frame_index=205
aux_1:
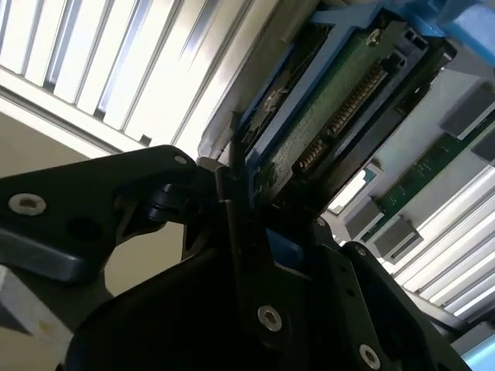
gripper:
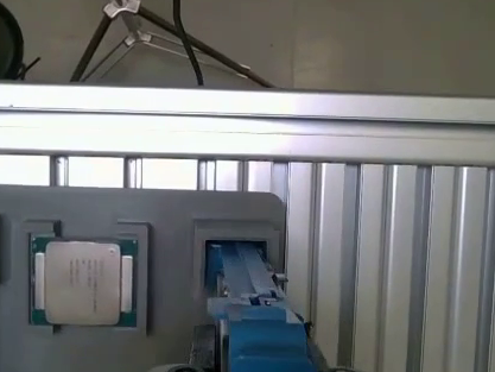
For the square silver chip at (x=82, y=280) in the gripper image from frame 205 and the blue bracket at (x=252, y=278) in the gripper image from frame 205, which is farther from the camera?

square silver chip

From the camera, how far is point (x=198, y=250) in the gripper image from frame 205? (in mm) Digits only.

224

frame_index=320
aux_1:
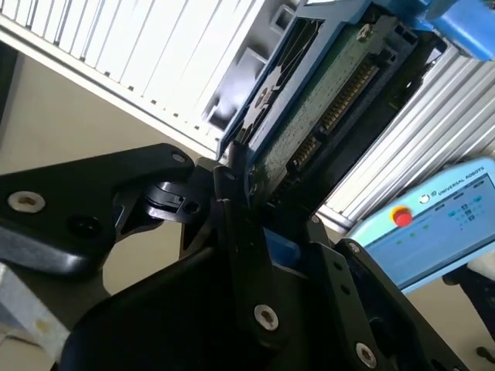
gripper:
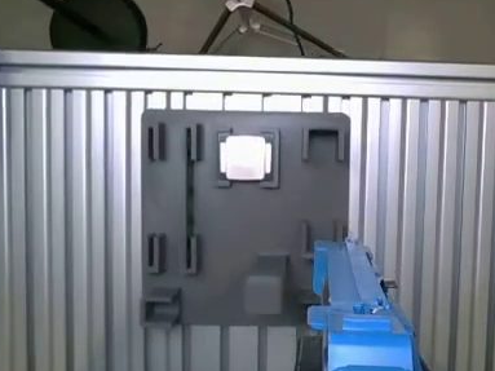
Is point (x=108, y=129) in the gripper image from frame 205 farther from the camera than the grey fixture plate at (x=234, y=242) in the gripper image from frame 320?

no

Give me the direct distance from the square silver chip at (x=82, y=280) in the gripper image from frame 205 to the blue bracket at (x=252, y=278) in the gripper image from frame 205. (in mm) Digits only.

99

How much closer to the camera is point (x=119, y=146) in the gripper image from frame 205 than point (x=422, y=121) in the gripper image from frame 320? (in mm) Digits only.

259

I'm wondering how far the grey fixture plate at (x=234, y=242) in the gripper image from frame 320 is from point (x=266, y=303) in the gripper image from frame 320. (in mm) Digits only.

123

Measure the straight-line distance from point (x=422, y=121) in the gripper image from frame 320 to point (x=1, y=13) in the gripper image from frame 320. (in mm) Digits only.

1249

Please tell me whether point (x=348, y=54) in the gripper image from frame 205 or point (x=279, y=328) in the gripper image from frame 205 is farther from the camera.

point (x=348, y=54) in the gripper image from frame 205

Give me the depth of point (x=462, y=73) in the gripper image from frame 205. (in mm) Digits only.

1151

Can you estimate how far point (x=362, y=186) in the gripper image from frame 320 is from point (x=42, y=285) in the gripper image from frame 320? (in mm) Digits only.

334

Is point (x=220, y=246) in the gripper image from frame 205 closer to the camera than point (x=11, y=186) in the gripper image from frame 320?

yes

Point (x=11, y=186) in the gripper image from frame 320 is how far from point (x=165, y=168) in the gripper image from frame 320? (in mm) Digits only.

157

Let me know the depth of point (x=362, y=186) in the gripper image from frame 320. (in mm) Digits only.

510

